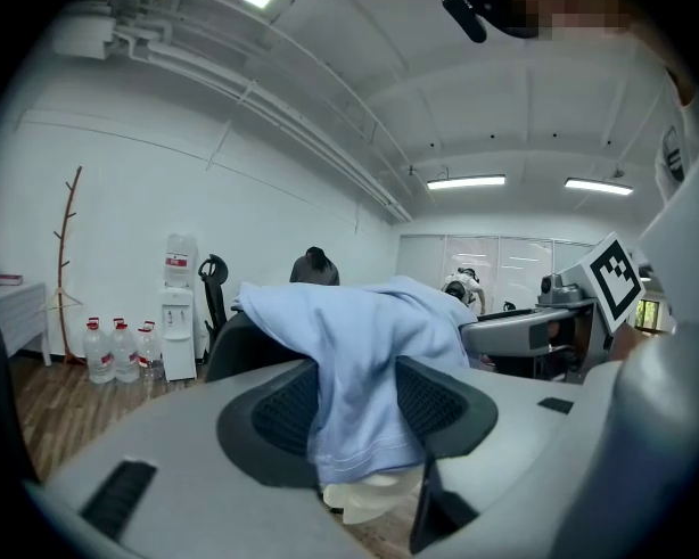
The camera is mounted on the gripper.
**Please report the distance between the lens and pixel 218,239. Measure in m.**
About 1.43 m.

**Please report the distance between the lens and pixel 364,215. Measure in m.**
About 3.11 m.

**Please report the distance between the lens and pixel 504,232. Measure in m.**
About 2.38 m.

